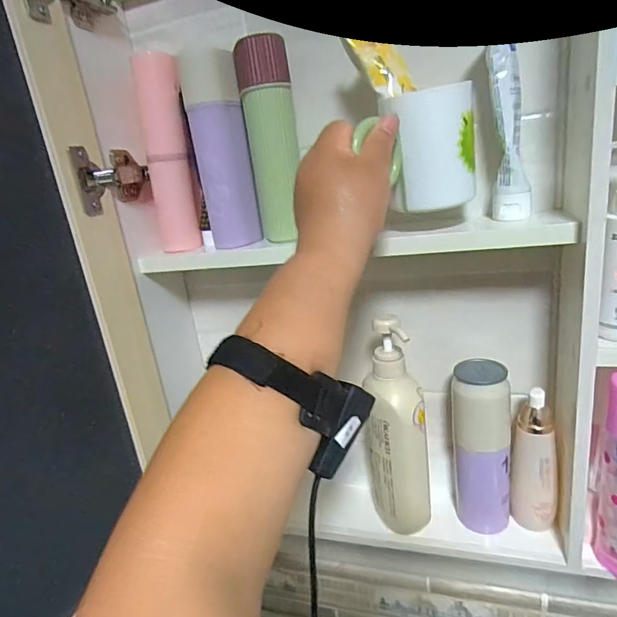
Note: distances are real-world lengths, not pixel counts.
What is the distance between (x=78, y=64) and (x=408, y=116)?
1.054 feet

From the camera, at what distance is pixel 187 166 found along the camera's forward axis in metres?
0.50

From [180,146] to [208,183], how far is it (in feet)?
0.20

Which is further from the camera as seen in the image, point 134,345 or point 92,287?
point 134,345

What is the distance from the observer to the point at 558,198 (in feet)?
1.45

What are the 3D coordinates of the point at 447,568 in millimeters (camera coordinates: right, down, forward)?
(197, 368, 638)

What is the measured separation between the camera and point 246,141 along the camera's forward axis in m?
0.48

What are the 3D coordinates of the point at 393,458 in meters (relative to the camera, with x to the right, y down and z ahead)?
(0.091, 0.160, 0.482)

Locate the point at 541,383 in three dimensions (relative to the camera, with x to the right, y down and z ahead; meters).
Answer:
(0.257, 0.082, 0.497)

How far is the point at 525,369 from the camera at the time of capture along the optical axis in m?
0.50

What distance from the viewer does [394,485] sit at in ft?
1.61

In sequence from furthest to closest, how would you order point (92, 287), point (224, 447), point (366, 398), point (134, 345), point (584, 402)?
1. point (134, 345)
2. point (92, 287)
3. point (584, 402)
4. point (366, 398)
5. point (224, 447)

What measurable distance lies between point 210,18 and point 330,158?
0.26m

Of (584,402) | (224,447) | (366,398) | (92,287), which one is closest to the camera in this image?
(224,447)

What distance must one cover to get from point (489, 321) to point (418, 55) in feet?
0.97

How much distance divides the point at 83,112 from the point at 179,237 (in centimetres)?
15.4

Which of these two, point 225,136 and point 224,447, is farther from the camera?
point 225,136

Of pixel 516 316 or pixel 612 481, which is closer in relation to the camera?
pixel 612 481

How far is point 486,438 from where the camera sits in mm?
477

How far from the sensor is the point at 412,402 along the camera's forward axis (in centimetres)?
46.3

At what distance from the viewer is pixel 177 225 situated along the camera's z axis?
51.8cm

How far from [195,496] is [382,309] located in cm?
34.4

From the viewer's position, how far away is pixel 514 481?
502 mm
